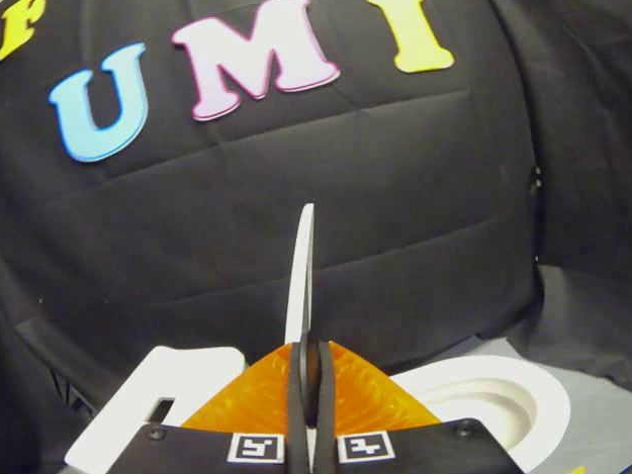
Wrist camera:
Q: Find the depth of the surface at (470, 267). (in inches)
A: About 29.8 in.
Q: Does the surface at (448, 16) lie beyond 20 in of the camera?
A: yep
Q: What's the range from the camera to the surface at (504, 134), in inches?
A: Close to 28.3 in.
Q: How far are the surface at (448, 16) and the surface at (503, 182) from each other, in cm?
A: Approximately 52.7 cm.
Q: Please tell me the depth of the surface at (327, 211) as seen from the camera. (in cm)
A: 68.7 cm from the camera.
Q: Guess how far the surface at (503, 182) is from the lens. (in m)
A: Somewhere near 0.742 m.
